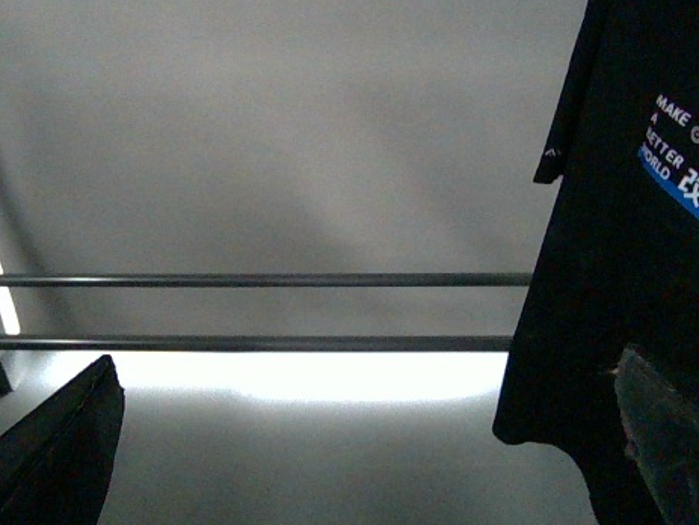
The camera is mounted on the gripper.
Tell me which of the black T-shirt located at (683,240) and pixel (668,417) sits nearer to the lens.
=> pixel (668,417)
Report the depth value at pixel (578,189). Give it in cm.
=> 69.9
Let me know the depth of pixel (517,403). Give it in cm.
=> 86.3
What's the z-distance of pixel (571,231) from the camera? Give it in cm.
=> 72.3
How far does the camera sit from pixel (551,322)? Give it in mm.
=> 781
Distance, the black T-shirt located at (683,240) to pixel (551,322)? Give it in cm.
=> 21.8
